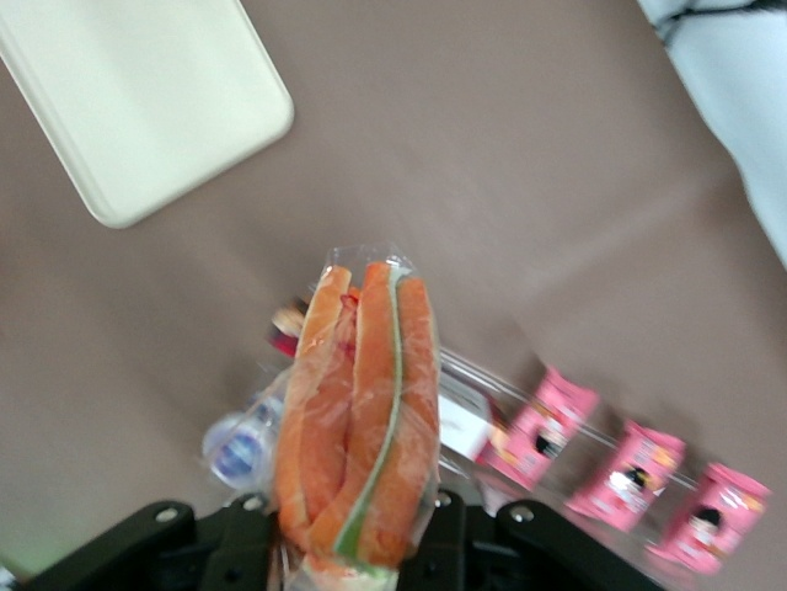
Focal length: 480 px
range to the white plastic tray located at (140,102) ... 53 cm.
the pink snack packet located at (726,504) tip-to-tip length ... 11 cm.
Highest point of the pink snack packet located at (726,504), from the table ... 7 cm.
